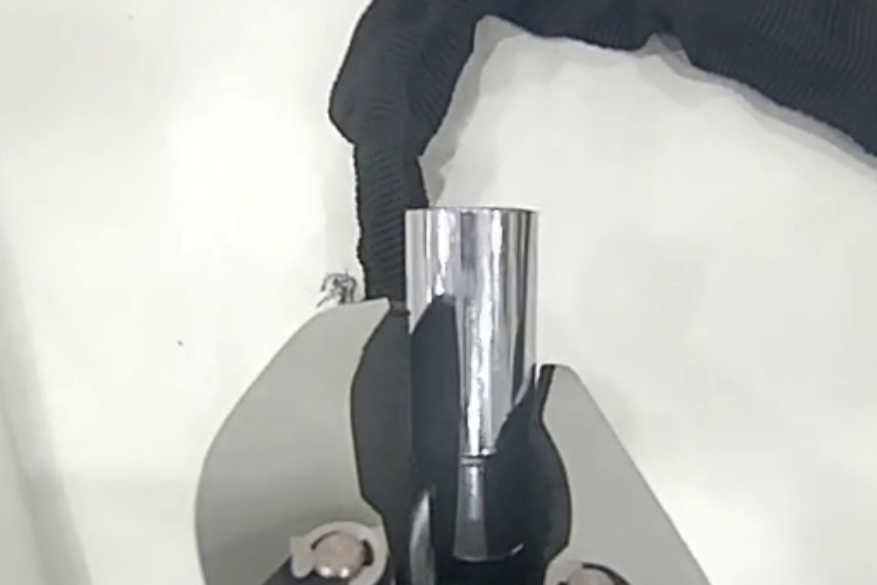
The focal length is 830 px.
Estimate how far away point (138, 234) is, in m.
0.156
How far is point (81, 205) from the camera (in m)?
0.157
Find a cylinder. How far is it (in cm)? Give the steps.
Location: (473, 272)
Opposite edges: (471, 209), (471, 561)
Apparent span = 561 - 209 = 352 px
Actual span ≈ 5.0 cm
Distance = focal length · actual span / apparent span = 830 · 5.0 / 352 = 11.8 cm
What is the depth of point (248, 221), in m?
0.156
